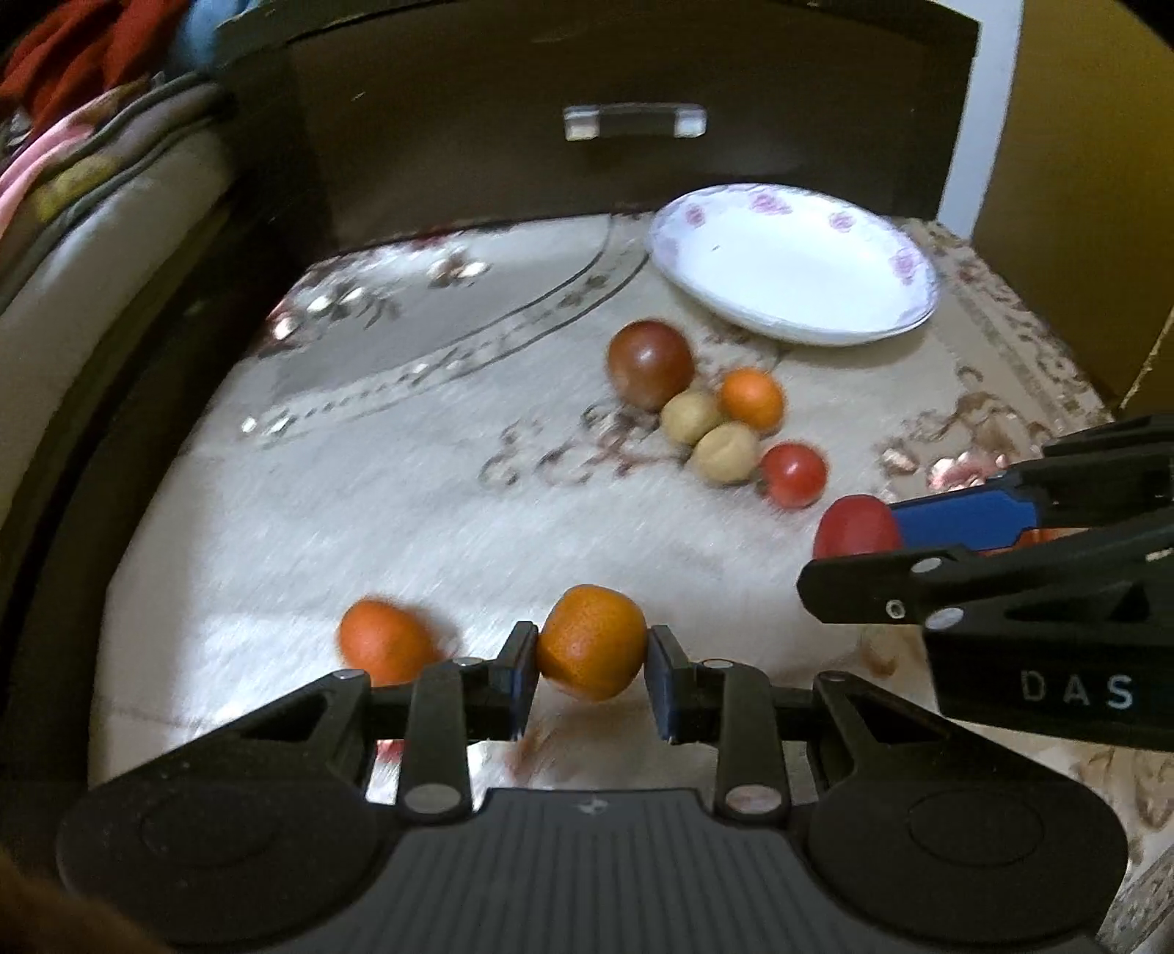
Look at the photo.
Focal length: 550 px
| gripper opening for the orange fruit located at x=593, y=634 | 2.8 cm |
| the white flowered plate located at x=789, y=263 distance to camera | 32.4 cm |
